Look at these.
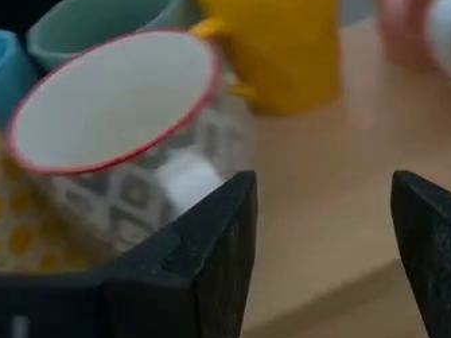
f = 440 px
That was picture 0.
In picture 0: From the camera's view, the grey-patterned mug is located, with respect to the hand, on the left.
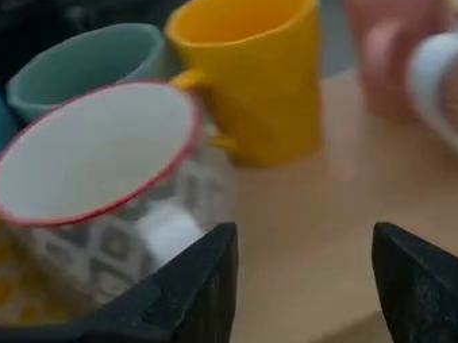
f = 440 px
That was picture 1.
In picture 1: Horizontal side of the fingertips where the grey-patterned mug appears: left
